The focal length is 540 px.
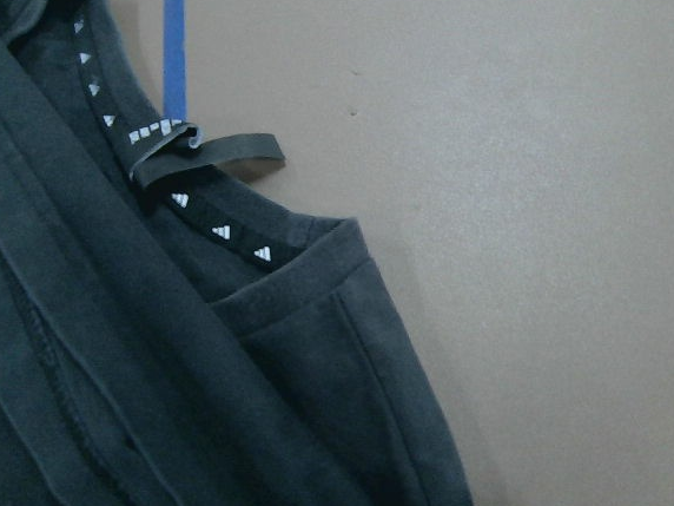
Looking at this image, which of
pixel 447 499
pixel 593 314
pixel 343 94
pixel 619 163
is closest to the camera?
pixel 447 499

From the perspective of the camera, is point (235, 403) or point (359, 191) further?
point (359, 191)

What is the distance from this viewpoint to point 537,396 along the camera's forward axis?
0.17 metres

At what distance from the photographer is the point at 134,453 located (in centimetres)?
16.1

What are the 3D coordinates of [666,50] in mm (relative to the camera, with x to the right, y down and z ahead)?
(136, -84, 220)

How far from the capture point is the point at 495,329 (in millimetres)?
178

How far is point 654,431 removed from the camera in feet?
0.53

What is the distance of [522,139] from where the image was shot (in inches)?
8.19

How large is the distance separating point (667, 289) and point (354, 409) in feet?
0.36

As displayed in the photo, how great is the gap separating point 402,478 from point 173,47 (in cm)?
20.6

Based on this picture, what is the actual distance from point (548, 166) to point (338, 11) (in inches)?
4.72

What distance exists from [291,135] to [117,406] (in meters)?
0.12

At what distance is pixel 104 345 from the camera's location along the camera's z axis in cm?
17.2

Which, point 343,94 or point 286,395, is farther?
point 343,94

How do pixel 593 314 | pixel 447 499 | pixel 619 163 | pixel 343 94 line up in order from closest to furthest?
pixel 447 499 → pixel 593 314 → pixel 619 163 → pixel 343 94

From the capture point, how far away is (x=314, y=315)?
0.17 metres

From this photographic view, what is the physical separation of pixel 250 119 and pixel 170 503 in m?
0.14

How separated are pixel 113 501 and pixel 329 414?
6.6 cm

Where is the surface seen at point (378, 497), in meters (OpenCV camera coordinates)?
(0.012, 0.071, 0.160)

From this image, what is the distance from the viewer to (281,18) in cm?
25.0

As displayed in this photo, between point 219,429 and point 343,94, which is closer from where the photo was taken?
point 219,429

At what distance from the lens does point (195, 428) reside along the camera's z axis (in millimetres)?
165

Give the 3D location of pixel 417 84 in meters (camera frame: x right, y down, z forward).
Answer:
(0.034, -0.070, 0.225)
